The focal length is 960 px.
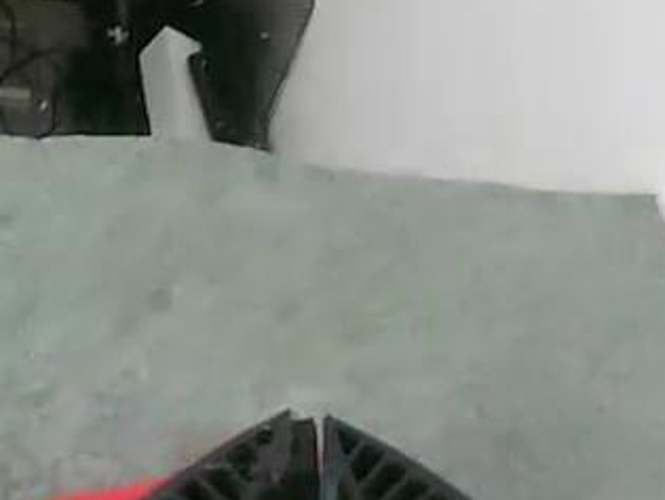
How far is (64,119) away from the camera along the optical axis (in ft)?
4.62

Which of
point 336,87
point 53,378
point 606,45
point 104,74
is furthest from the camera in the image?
point 104,74

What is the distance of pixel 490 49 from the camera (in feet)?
2.58

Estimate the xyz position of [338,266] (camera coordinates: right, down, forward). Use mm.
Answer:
(3, 9, 481)

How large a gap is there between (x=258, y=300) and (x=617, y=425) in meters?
0.19

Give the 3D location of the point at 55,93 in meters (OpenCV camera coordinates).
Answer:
(-0.401, -0.226, 1.434)

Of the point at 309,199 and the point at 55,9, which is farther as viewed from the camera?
the point at 55,9

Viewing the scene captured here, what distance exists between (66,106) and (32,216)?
1023 millimetres

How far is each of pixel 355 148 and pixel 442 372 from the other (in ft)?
2.03

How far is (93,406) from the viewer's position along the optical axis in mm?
400

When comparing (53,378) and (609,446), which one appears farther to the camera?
(609,446)

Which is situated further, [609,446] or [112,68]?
[112,68]

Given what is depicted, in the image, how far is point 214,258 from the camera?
463 mm

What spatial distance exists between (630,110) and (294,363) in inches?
12.20

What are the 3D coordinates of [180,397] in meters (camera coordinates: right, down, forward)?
(-0.065, 0.064, 0.413)

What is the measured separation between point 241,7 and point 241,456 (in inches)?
53.32

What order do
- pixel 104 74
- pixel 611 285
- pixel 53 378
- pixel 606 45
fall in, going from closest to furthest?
pixel 53 378 < pixel 611 285 < pixel 606 45 < pixel 104 74

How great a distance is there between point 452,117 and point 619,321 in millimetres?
372

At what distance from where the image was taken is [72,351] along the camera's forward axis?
0.41 meters

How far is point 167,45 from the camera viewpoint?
4.456 feet

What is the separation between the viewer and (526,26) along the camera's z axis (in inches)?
28.99

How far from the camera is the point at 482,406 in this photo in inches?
17.87

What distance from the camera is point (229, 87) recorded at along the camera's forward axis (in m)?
1.32
